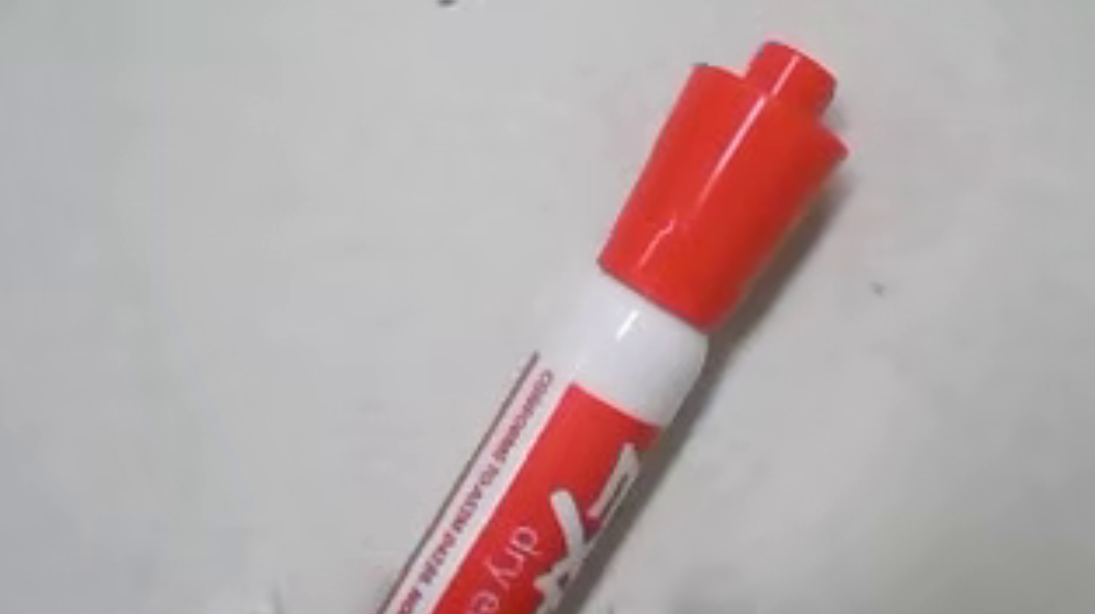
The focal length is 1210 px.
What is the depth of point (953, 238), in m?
0.131
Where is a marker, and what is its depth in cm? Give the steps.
Location: (744, 151)
Edges: (462, 471), (590, 550)
Apparent size = sqrt((590 - 462)^2 + (550 - 471)^2) = 150 px
True size: about 1.6 cm
Depth = focal length * true size / apparent size = 1210 * 1.6 / 150 = 12.9 cm
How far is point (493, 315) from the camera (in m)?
0.139
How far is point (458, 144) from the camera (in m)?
0.135
